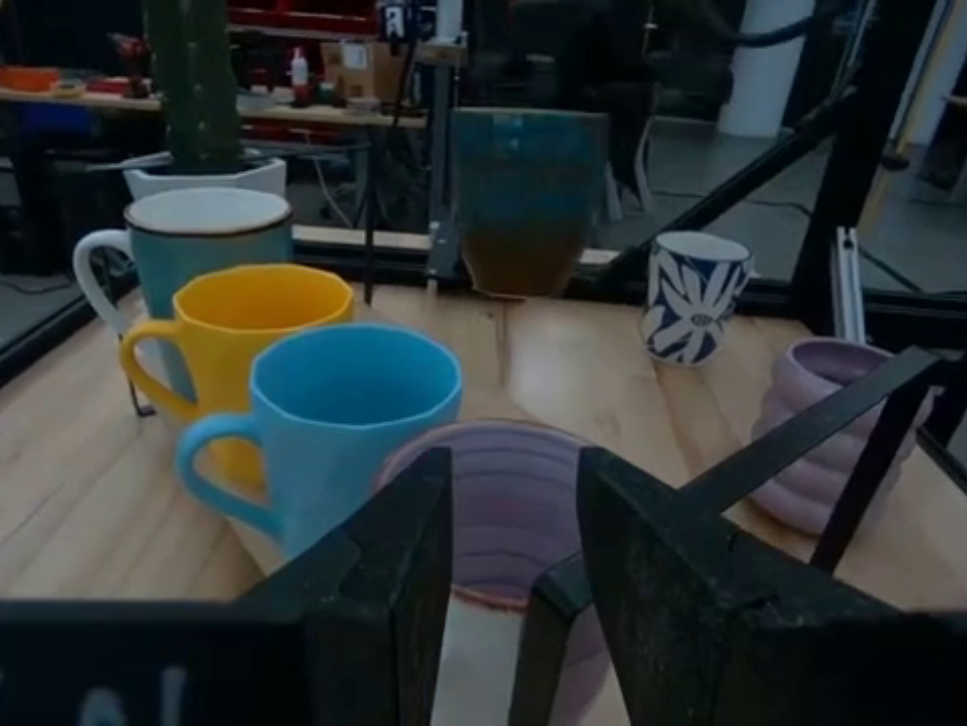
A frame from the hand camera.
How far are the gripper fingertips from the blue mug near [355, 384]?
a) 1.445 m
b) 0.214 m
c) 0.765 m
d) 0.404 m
b) 0.214 m
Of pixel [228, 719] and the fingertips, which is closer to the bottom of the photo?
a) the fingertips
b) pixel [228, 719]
b) pixel [228, 719]
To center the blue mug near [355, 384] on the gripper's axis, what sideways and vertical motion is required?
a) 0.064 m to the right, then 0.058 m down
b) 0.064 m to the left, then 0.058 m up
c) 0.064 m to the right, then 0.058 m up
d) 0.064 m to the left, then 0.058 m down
d) 0.064 m to the left, then 0.058 m down
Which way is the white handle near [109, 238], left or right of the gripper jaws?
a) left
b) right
a) left
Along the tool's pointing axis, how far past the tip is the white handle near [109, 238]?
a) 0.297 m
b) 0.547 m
a) 0.297 m
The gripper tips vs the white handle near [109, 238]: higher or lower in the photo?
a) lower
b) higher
a) lower
